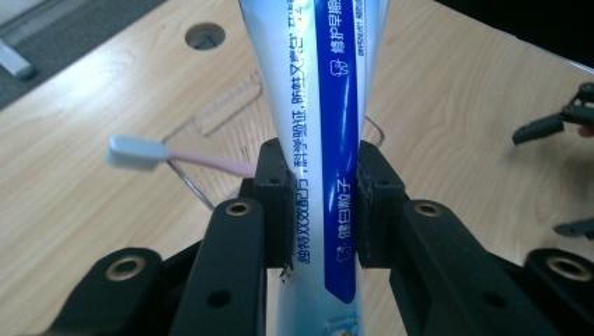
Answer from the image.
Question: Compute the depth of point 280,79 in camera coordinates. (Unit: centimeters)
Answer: around 8.8 centimeters

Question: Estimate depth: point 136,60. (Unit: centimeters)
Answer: around 34.9 centimeters

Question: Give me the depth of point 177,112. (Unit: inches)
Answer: around 12.6 inches

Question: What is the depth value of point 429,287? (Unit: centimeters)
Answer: around 6.2 centimeters

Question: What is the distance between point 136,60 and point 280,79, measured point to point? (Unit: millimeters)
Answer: around 332 millimeters

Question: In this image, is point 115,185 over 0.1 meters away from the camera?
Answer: yes

